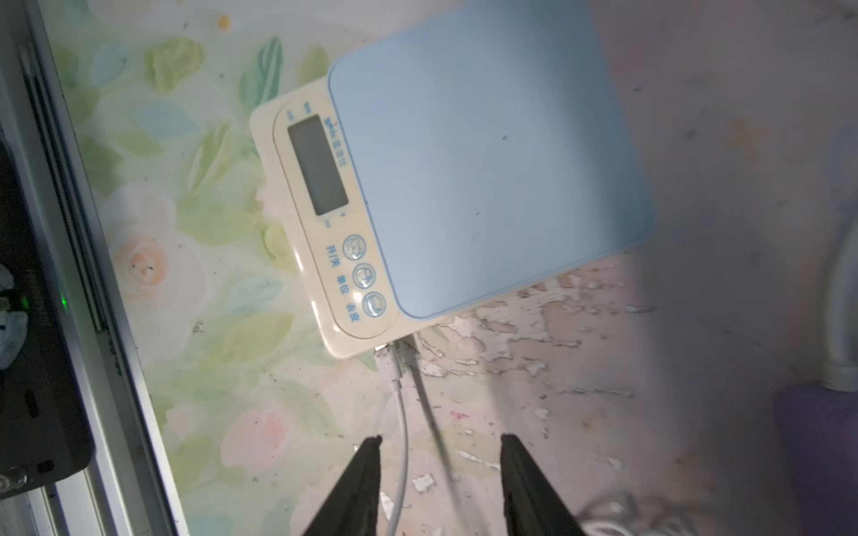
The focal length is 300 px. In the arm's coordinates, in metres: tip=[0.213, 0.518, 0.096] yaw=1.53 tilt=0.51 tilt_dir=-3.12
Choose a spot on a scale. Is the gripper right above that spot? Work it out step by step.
Scale: pixel (451, 161)
Spot straight below the gripper: (438, 379)
Error right in the picture ≈ 0.006 m
Error up in the picture ≈ 0.107 m
Picture right, in the arm's axes = (cos(yaw), sin(yaw)) = (cos(1.53), sin(1.53)) = (0.041, 0.999)
Picture up, in the arm's axes = (-sin(yaw), cos(yaw)) = (-0.999, 0.041)
Move = error right · picture right + error up · picture up = 0.006 · (0.041, 0.999) + 0.107 · (-0.999, 0.041) = (-0.107, 0.010) m
New position = tip + move = (0.213, 0.518) + (-0.107, 0.010) = (0.106, 0.528) m
Distance to move = √((-0.107)² + 0.010²) = 0.107 m
Lined up (within 0.02 m)? 0.107 ≥ 0.02, so no
